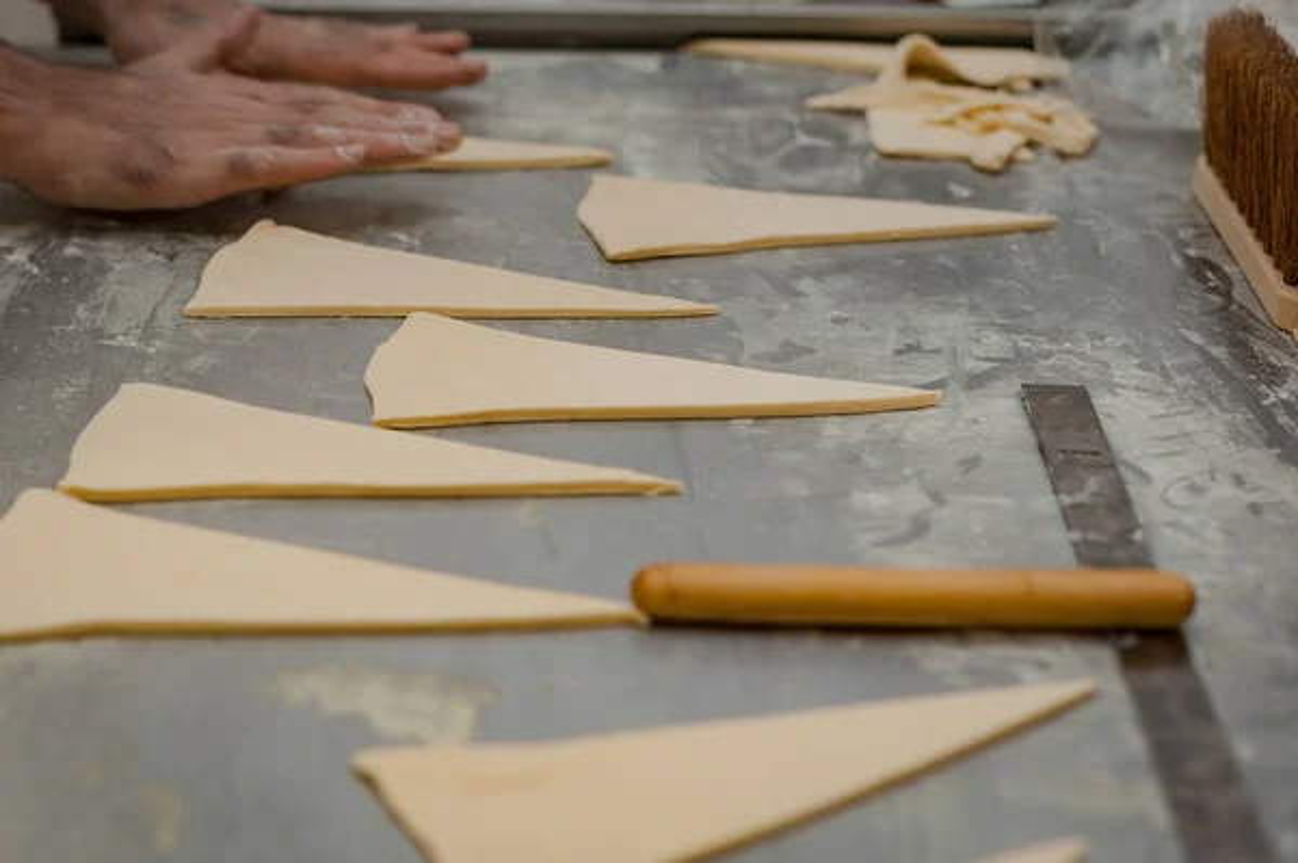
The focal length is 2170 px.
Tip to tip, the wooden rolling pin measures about 0.215 metres.
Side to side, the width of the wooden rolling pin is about 0.020 metres.
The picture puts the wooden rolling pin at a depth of 0.836 metres.
